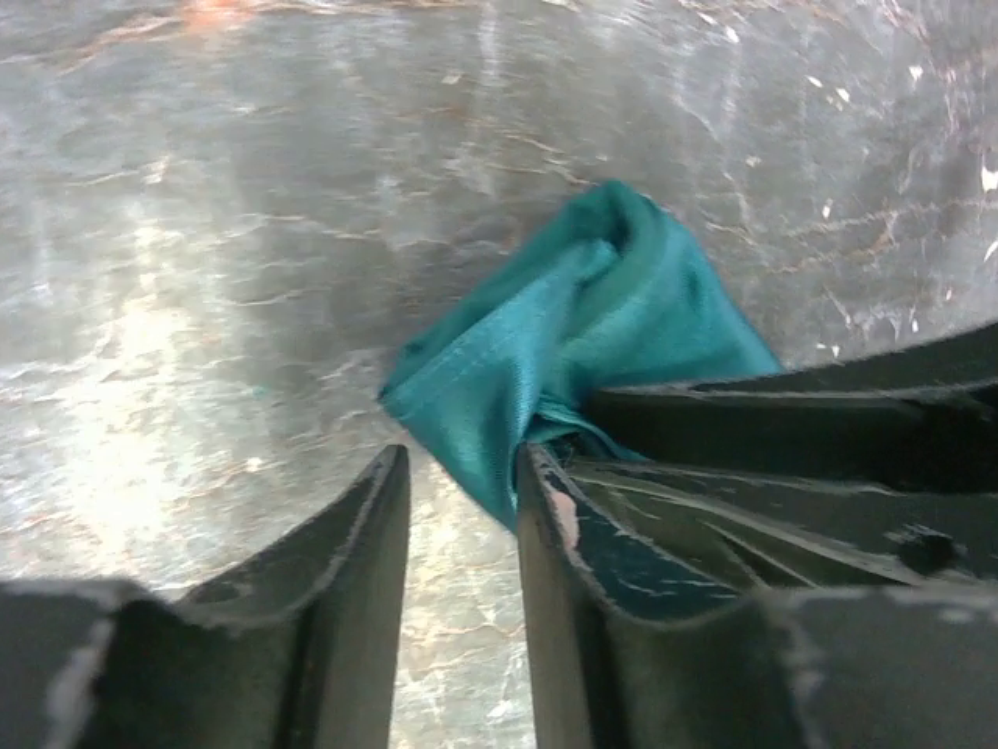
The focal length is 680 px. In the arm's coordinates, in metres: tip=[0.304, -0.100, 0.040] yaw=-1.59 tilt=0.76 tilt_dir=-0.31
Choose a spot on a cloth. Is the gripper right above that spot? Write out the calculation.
Cloth: at (602, 312)
Spot straight below the gripper: (453, 453)
Gap right in the picture ~ 0.037 m
Gap up in the picture ~ 0.032 m
Picture right, in the arm's axes = (cos(yaw), sin(yaw)) = (cos(-1.59), sin(-1.59)) = (-0.019, -1.000)
Picture up, in the arm's axes = (-sin(yaw), cos(yaw)) = (1.000, -0.019)
Move = gap right * picture right + gap up * picture up = 0.037 * (-0.019, -1.000) + 0.032 * (1.000, -0.019) = (0.031, -0.038) m
New position = tip + move = (0.304, -0.100) + (0.031, -0.038) = (0.335, -0.138) m
Distance to move = sqrt(0.031**2 + (-0.038)**2) = 0.049 m
Lined up (within 0.02 m)? 0.049 >= 0.02, so no
